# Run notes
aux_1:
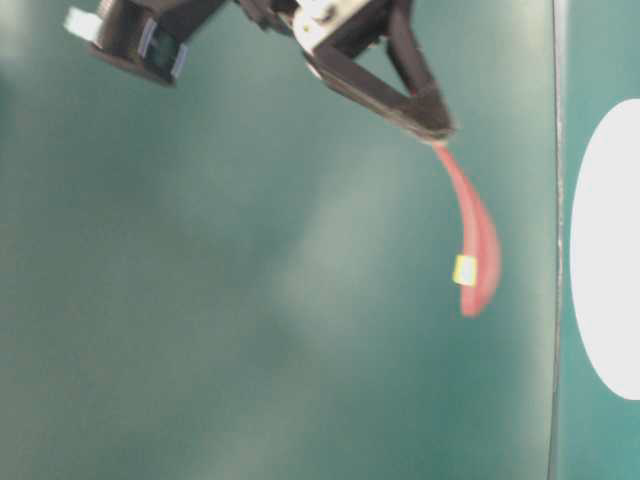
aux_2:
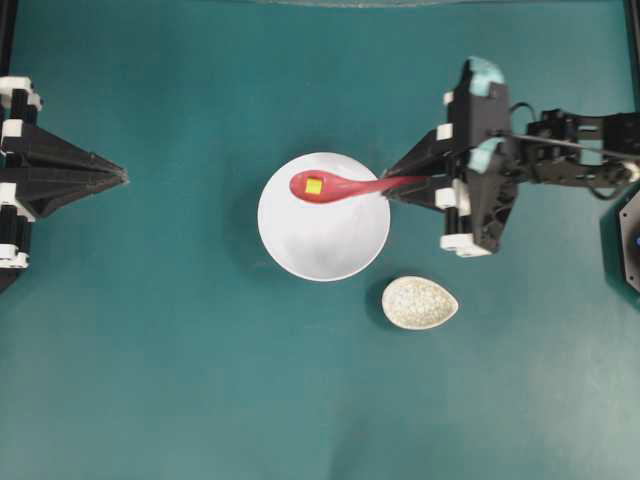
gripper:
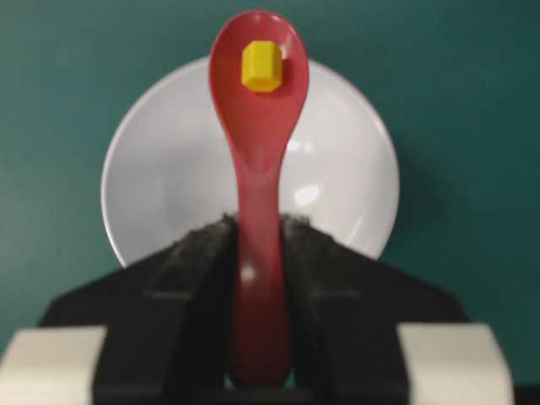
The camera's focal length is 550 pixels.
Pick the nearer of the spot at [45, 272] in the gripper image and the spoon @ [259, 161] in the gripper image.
the spoon @ [259, 161] in the gripper image
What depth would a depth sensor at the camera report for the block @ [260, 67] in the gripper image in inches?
6.2 inches
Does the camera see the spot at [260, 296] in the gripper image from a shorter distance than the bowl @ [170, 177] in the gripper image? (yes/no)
yes
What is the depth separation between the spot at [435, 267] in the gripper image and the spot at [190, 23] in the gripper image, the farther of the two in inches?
2.5 inches
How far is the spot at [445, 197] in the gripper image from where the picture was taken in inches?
13.5 inches
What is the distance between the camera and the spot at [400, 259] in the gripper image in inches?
13.0 inches
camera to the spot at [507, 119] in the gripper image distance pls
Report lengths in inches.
14.2 inches
